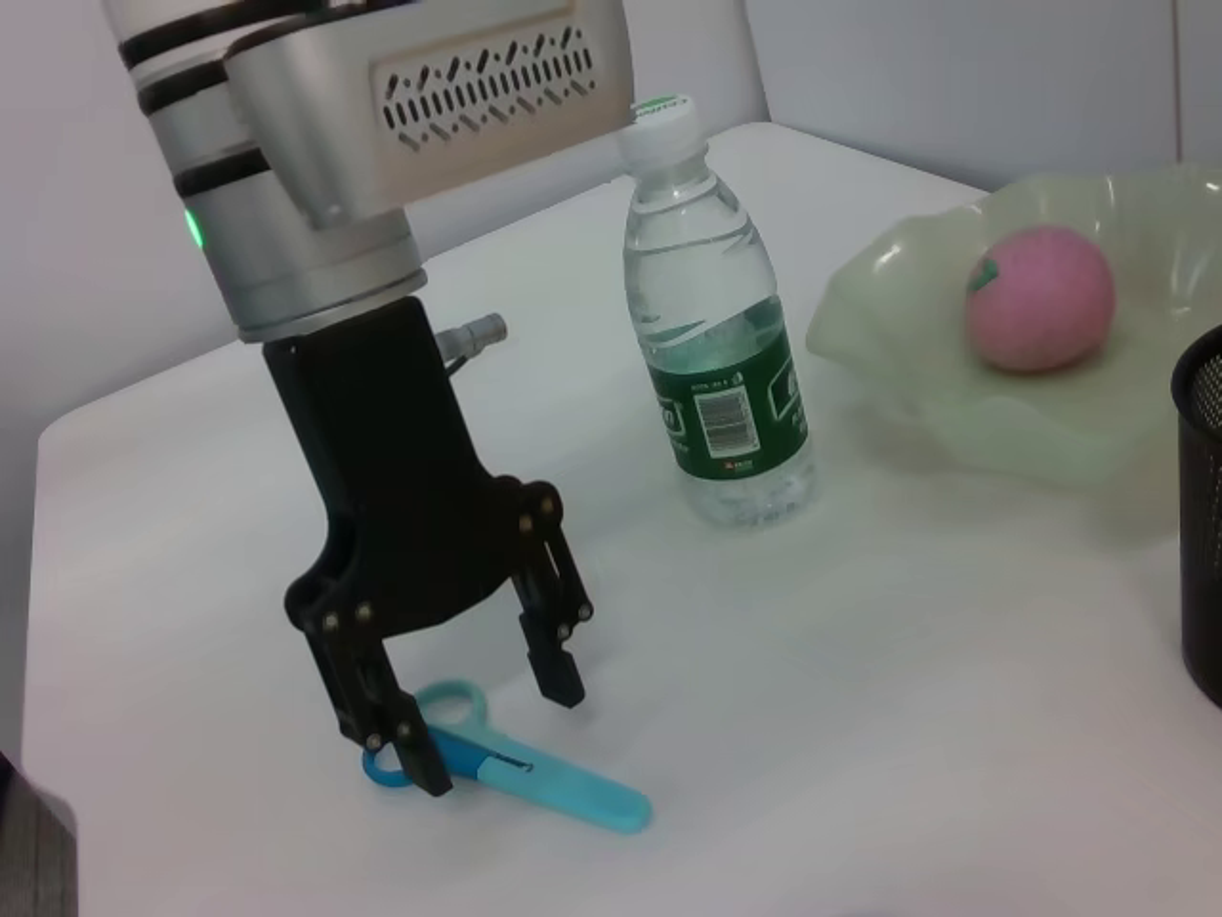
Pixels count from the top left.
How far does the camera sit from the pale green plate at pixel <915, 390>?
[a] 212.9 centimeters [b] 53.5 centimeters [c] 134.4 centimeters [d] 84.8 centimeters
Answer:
[b]
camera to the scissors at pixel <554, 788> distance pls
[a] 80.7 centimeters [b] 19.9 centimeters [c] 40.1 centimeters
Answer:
[c]
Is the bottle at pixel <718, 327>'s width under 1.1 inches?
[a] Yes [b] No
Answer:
[b]
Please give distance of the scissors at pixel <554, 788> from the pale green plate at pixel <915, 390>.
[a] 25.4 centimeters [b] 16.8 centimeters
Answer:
[a]
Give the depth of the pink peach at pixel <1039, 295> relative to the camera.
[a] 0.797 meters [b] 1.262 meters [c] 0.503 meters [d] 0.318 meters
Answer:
[c]
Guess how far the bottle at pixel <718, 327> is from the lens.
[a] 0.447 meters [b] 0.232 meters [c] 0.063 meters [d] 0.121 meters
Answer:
[a]
